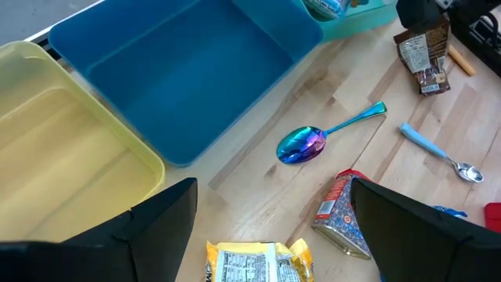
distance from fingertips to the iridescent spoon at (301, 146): 22.2 centimetres.
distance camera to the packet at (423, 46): 41.2 centimetres.
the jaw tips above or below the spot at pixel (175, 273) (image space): Above.
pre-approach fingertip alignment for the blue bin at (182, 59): 10.5 centimetres left, then 4.6 centimetres up.
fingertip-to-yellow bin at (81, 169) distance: 24.8 centimetres.
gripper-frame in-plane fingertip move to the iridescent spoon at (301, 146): 5.2 centimetres right, then 5.8 centimetres down.
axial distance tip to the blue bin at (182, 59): 25.6 centimetres.
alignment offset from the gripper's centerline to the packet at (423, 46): 27.0 centimetres right, then 6.4 centimetres up.
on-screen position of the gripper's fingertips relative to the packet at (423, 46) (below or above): Below.
